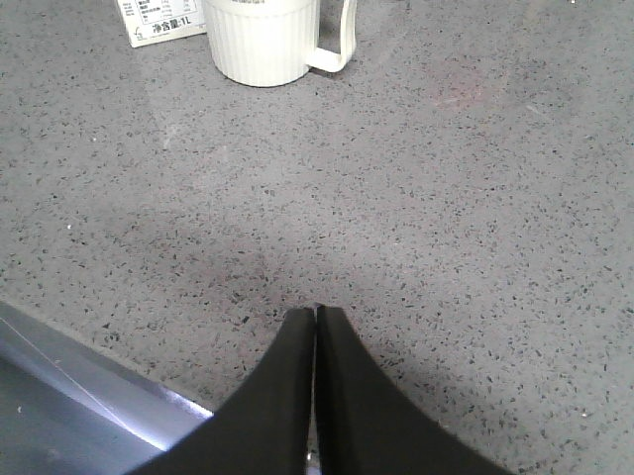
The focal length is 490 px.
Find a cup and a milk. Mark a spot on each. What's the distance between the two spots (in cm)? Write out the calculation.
Cup: pixel (264, 37), depth ≈ 30.7 cm
Milk: pixel (159, 22), depth ≈ 35.1 cm
Gap across the image ≈ 8.3 cm
Depth gap = 35.1 - 30.7 = 4.4 cm
Total distance = √(gap across the image² + depth gap²) = √(8.3² + 4.4²) = 9.4 cm
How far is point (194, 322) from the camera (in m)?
0.233
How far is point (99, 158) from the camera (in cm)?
29.2
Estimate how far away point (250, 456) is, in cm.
6.0
